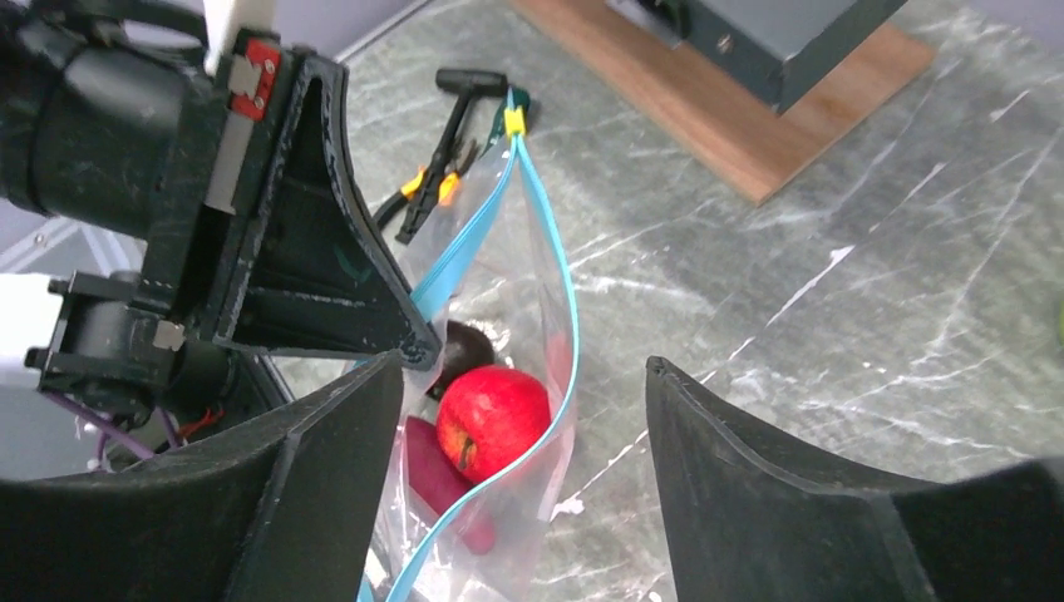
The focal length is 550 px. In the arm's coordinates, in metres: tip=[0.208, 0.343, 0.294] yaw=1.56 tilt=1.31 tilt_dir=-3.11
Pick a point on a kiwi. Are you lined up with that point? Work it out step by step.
Kiwi: at (467, 350)
Going straight down, the gripper lands at: (597, 481)
Offset right in the picture ≈ -0.087 m
Offset up in the picture ≈ 0.087 m
Picture right, in the arm's axes = (cos(yaw), sin(yaw)) = (cos(1.56), sin(1.56)) = (0.011, 1.000)
Picture up, in the arm's axes = (-sin(yaw), cos(yaw)) = (-1.000, 0.011)
Move = offset right * picture right + offset up * picture up = -0.087 * (0.011, 1.000) + 0.087 * (-1.000, 0.011) = (-0.088, -0.086) m
Goal = tip + move = (0.208, 0.343) + (-0.088, -0.086) = (0.120, 0.257) m
Length of the move = sqrt((-0.088)^2 + (-0.086)^2) = 0.123 m
Lined up (within 0.02 m)? 0.123 >= 0.02, so no
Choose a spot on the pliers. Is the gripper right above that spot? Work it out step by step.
Pliers: at (463, 156)
Going straight down, the gripper lands at: (597, 481)
Offset right in the picture ≈ -0.112 m
Offset up in the picture ≈ 0.294 m
Picture right, in the arm's axes = (cos(yaw), sin(yaw)) = (cos(1.56), sin(1.56)) = (0.011, 1.000)
Picture up, in the arm's axes = (-sin(yaw), cos(yaw)) = (-1.000, 0.011)
Move = offset right * picture right + offset up * picture up = -0.112 * (0.011, 1.000) + 0.294 * (-1.000, 0.011) = (-0.295, -0.109) m
Goal = tip + move = (0.208, 0.343) + (-0.295, -0.109) = (-0.087, 0.234) m
Length of the move = sqrt((-0.295)^2 + (-0.109)^2) = 0.314 m
Lined up (within 0.02 m)? 0.314 >= 0.02, so no
